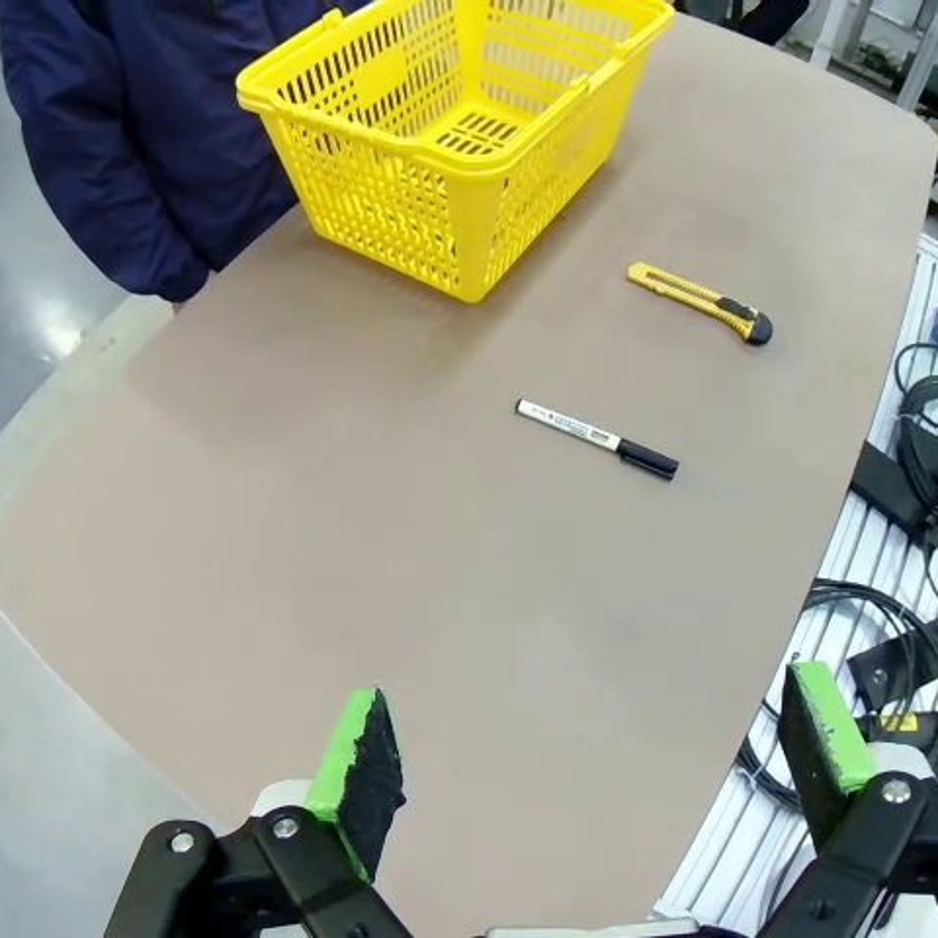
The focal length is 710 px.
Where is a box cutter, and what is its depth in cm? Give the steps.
Position in the image: (698, 305)
Endpoints: (629, 265), (771, 336)
Apparent span = sqrt((771 - 629)^2 + (336 - 265)^2) = 159 px
Actual span ≈ 14.8 cm
Distance = focal length * actual span / apparent span = 710 * 14.8 / 159 = 66.1 cm
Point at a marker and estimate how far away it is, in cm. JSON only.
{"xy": [596, 438], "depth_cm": 55.4}
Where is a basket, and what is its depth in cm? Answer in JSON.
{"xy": [456, 120], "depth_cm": 73.6}
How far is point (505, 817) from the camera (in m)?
0.42
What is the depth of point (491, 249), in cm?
55.1
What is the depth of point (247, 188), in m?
0.72
